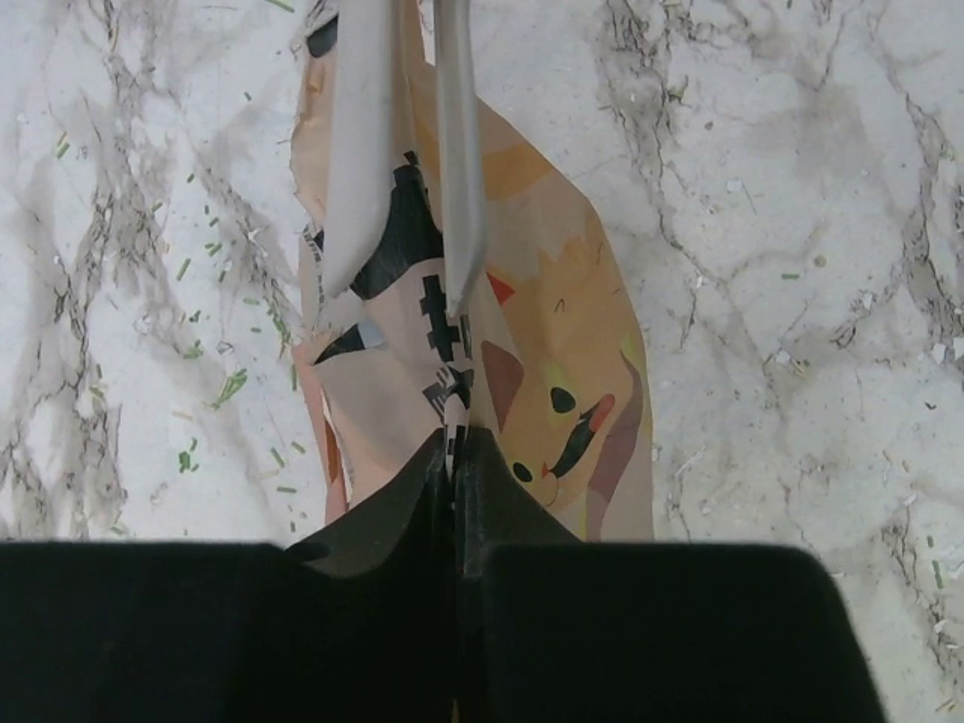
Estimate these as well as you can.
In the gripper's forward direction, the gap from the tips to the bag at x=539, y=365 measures 2.8 centimeters.
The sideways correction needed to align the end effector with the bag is 2.2 centimeters right.
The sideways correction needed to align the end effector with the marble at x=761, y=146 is 13.7 centimeters right.
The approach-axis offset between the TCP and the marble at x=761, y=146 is 17.3 centimeters.
